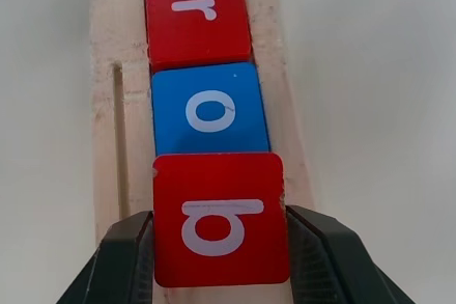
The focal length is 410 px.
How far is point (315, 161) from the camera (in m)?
0.119
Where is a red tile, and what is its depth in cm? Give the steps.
Position in the image: (197, 23)
Endpoints: (147, 27), (247, 15)
Apparent size = sqrt((247 - 147)^2 + (27 - 15)^2) = 101 px
True size ≈ 3.0 cm
Distance = focal length * true size / apparent size = 410 * 3.0 / 101 = 12.2 cm
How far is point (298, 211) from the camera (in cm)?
9.4
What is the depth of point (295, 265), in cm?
9.1
